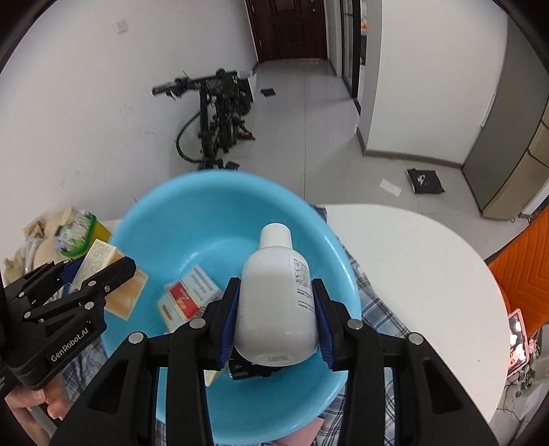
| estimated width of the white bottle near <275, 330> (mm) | 36 |
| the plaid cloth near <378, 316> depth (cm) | 24.3 |
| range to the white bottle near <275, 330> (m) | 0.080 |
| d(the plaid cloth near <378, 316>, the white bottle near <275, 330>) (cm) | 22.8 |
